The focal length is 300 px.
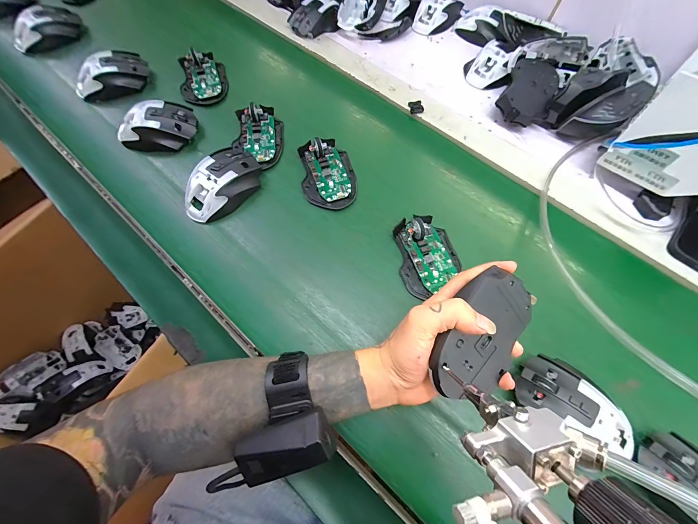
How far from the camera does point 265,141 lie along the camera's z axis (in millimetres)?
446

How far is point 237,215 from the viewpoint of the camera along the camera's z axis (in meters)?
0.40

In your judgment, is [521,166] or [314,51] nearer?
[521,166]

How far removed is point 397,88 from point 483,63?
147 millimetres

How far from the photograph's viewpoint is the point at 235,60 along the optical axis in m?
0.53

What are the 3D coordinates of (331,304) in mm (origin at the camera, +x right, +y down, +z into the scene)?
(-21, 51, 355)

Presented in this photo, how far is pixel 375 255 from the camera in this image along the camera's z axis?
384 millimetres

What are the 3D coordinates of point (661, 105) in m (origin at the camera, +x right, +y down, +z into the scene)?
(0.341, -0.171, 0.326)

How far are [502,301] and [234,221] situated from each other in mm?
332

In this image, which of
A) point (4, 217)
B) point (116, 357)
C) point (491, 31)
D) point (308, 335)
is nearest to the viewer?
point (308, 335)

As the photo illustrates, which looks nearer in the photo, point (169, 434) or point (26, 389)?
point (169, 434)

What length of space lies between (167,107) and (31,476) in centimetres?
44.6

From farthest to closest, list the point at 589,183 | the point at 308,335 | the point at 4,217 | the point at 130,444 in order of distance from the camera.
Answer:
the point at 4,217
the point at 589,183
the point at 308,335
the point at 130,444

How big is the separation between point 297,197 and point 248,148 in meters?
0.11

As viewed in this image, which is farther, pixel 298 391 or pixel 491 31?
pixel 491 31

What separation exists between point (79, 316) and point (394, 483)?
0.80 meters

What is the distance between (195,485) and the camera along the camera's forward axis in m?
0.39

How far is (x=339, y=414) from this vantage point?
0.25m

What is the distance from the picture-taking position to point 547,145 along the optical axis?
0.45 m

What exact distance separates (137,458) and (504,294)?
0.32 meters

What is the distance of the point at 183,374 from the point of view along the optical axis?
25.5cm

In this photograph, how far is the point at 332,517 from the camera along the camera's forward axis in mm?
270

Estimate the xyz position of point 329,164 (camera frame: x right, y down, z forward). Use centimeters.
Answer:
(-2.8, -13.9, 42.5)
